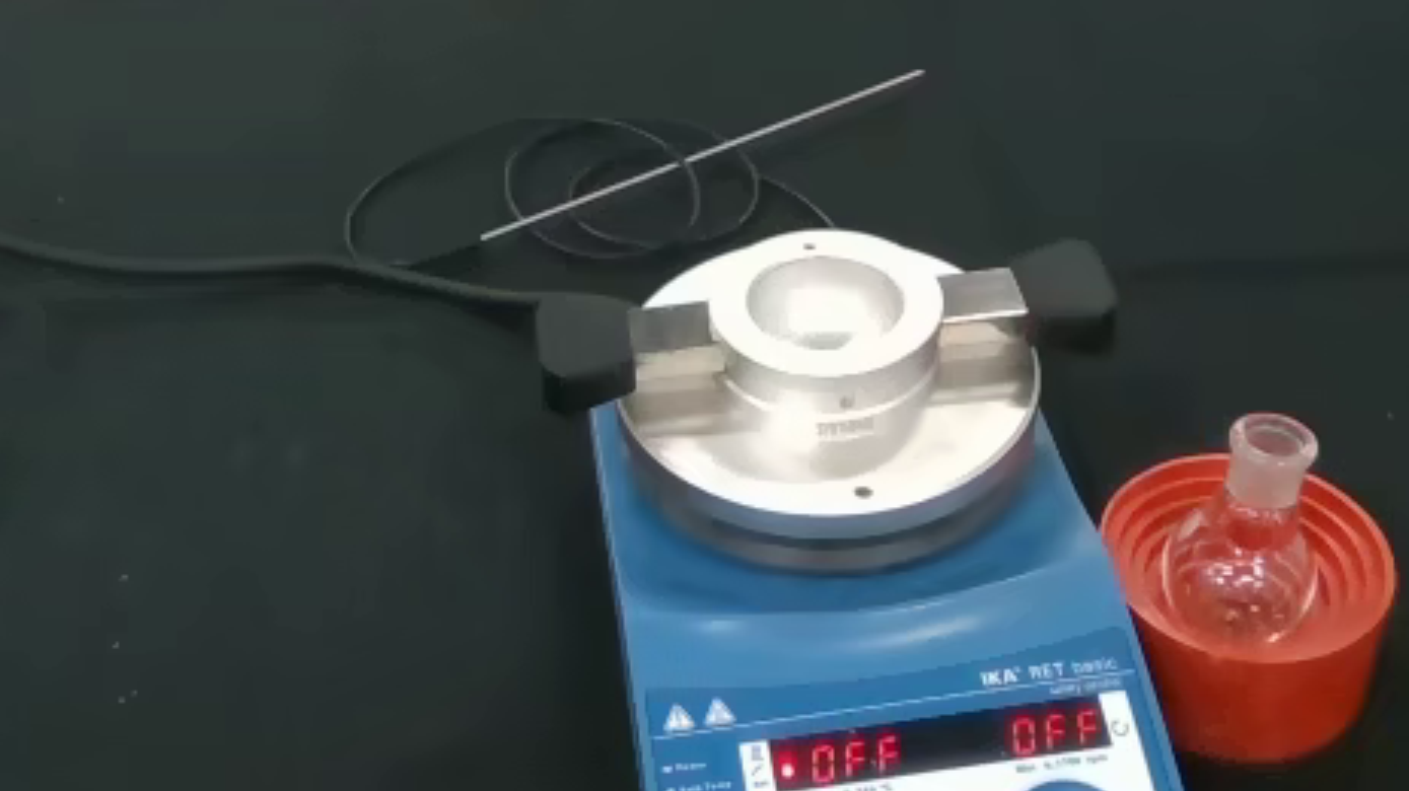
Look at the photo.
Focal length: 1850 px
> How wide does the round metal heating block measure, in metres? Return JSON.
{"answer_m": 0.134}
